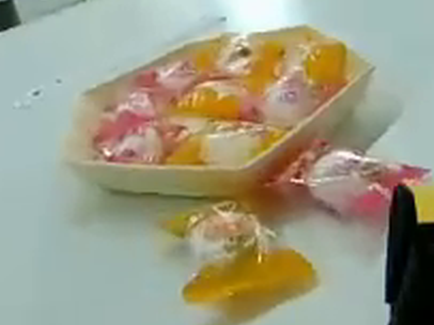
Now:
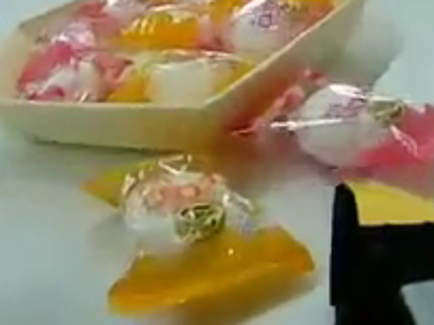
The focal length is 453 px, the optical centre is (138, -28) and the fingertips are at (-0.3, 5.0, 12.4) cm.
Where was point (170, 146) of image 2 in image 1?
[219, 194]
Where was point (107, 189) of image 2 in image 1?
[177, 226]
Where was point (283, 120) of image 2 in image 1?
[298, 177]
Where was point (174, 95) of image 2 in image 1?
[222, 159]
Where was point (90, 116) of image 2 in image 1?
[159, 174]
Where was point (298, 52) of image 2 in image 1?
[314, 124]
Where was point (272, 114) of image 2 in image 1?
[291, 171]
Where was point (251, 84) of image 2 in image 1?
[278, 151]
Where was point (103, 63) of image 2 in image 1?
[162, 128]
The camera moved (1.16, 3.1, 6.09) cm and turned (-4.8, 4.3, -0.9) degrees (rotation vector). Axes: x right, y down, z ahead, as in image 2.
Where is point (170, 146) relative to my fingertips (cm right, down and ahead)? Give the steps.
Same point in image 1: (219, 194)
Lens distortion: too large to triangulate
Estimated depth ≈ 15.9 cm
Right of the camera ≈ 1.2 cm
Down from the camera ≈ 6.4 cm
Offset = (right, down, depth) - fingertips = (1.2, 6.4, 15.9) - (-0.3, 5.0, 12.4) = (1.5, 1.4, 3.5) cm
Between the fingers? no
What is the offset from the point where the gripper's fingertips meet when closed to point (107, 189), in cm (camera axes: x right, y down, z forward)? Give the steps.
Same point in image 1: (177, 226)
Lens distortion: too large to triangulate
Estimated depth ≈ 13.4 cm
Right of the camera ≈ -1.0 cm
Down from the camera ≈ 7.0 cm
Offset = (right, down, depth) - fingertips = (-1.0, 7.0, 13.4) - (-0.3, 5.0, 12.4) = (-0.7, 2.0, 1.0) cm
Between the fingers? no
